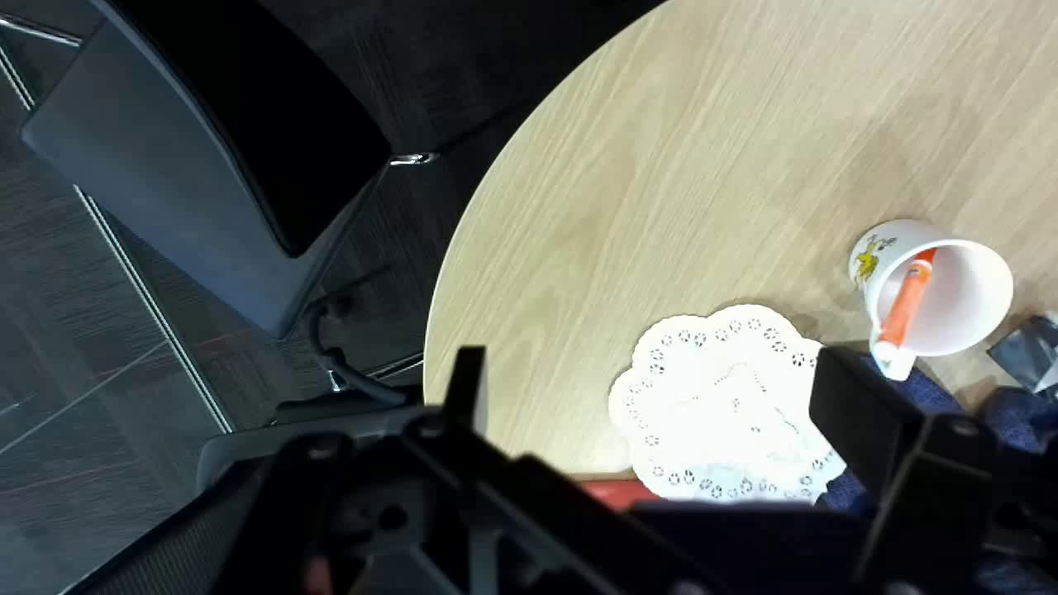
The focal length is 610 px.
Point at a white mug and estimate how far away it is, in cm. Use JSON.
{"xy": [968, 296], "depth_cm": 47.8}
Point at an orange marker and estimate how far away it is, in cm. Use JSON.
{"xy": [916, 279], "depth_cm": 48.2}
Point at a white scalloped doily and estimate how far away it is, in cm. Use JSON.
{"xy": [711, 393], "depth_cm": 59.7}
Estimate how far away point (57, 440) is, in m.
1.81
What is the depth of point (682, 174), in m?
0.53
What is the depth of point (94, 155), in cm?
89.5
